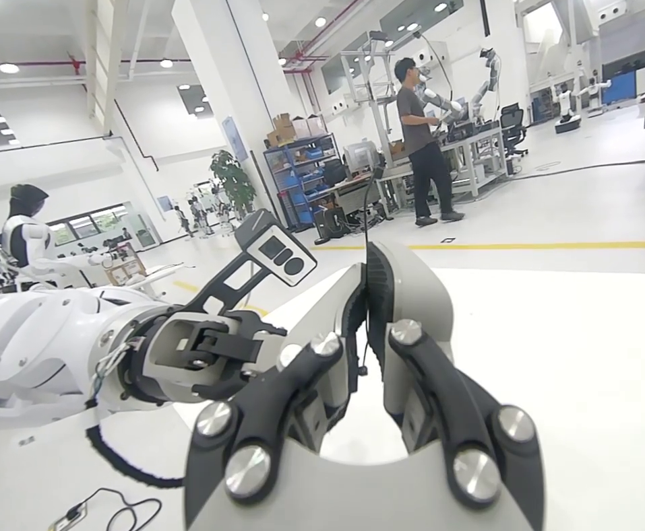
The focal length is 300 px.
Seen from the camera, pixel (280, 374) lies at a depth of 0.08 m.
The depth of pixel (60, 184) is 6.60 m.
Seen from the camera, pixel (620, 85) lies at a depth of 4.27 m.
The depth of pixel (38, 480) is 1.74 m.
Given pixel (559, 487) and pixel (103, 8), the farther one from the lens is pixel (103, 8).
Pixel (318, 204) lies at roughly 4.65 m from the camera.
Pixel (38, 480) and pixel (559, 487) sit about 2.36 m from each other.
